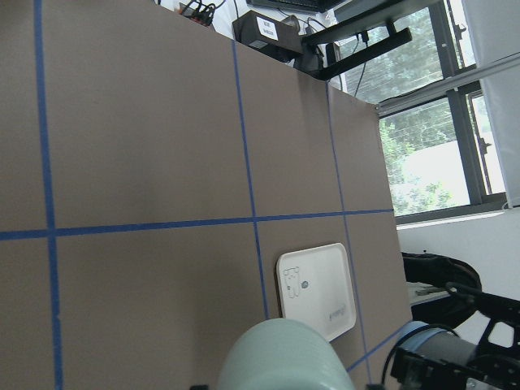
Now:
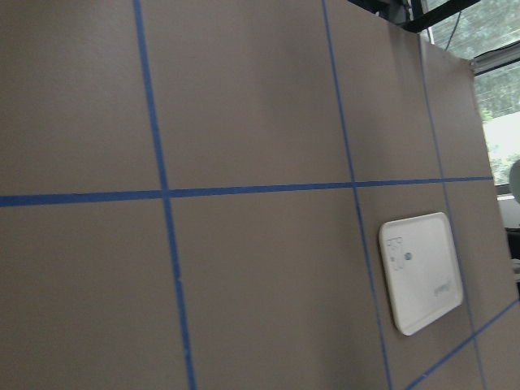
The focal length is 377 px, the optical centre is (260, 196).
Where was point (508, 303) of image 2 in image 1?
[400, 325]
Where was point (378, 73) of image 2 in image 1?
[284, 116]
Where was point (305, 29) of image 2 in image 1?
[213, 76]
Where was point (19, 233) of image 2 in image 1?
out of view
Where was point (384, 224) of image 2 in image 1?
[282, 255]
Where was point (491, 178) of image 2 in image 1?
[392, 210]
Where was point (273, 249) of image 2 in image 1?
[166, 282]
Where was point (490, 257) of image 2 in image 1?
[386, 282]
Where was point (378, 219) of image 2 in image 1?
[276, 251]
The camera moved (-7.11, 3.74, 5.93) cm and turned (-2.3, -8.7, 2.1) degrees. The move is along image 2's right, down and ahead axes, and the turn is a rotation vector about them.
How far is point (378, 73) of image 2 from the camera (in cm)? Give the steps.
Same point in image 1: (284, 116)
Lens distortion: small
With the camera's turn undone = (284, 116) rotated by (2.3, 8.7, -2.1) degrees = (340, 96)
Parallax in x = 340 − 378 = -38 px
Pixels from centre = 340 − 260 = 80 px
Depth = (focal length × move right − pixels from centre × move ahead) ÷ parallax = (377 × (-7.11) − 80 × 5.93) ÷ (-38) = (-2680.47 − 474.4) ÷ (-38) = -3154.87 ÷ (-38) = 83.0 cm
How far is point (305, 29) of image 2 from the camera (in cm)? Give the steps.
Same point in image 1: (213, 76)
Lens distortion: small
With the camera's turn undone = (213, 76) rotated by (2.3, 8.7, -2.1) degrees = (266, 61)
Parallax in x = 266 − 305 = -39 px
Pixels from centre = 266 − 260 = 6 px
Depth = (focal length × move right − pixels from centre × move ahead) ÷ parallax = (377 × (-7.11) − 6 × 5.93) ÷ (-39) = (-2680.47 − 35.58) ÷ (-39) = -2716.05 ÷ (-39) = 69.6 cm
